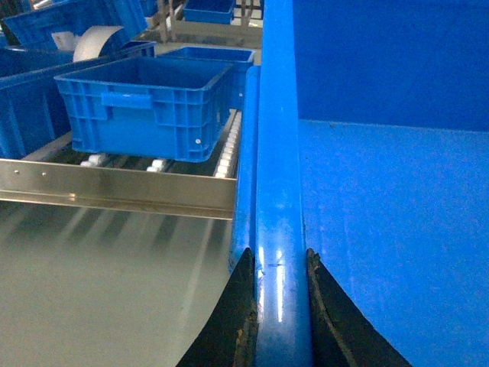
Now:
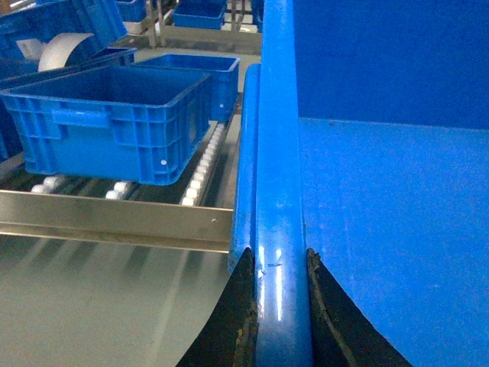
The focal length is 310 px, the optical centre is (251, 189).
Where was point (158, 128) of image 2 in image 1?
[195, 109]
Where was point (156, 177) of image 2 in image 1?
[190, 155]
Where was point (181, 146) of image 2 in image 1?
[211, 128]
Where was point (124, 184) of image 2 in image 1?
[161, 161]
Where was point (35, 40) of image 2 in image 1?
[68, 32]
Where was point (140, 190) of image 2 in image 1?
[175, 167]
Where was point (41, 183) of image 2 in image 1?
[86, 160]
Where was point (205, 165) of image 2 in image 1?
[230, 147]
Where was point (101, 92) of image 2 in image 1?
[130, 81]
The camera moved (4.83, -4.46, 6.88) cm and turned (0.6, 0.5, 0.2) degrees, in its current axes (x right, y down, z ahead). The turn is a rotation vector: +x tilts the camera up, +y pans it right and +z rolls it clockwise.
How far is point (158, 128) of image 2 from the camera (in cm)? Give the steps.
In image 1: (195, 109)
Lens distortion: small
With the camera's turn undone = (195, 109) rotated by (-0.6, -0.5, -0.2) degrees = (192, 113)
Shift in x = 192 - 158 = 34 px
Pixels from centre = 192 - 251 = -59 px
Depth = (focal length · move right - pixels from centre · move ahead) / shift = (310 · 4.83 - (-59) · 6.88) / 34 = (1497.3 - (-405.92)) / 34 = 1903.22 / 34 = 56.0 cm
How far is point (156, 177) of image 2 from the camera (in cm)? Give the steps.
In image 1: (190, 155)
Lens distortion: small
With the camera's turn undone = (190, 155) rotated by (-0.6, -0.5, -0.2) degrees = (187, 158)
Shift in x = 187 - 156 = 31 px
Pixels from centre = 187 - 251 = -64 px
Depth = (focal length · move right - pixels from centre · move ahead) / shift = (310 · 4.83 - (-64) · 6.88) / 31 = (1497.3 - (-440.32)) / 31 = 1937.62 / 31 = 62.5 cm
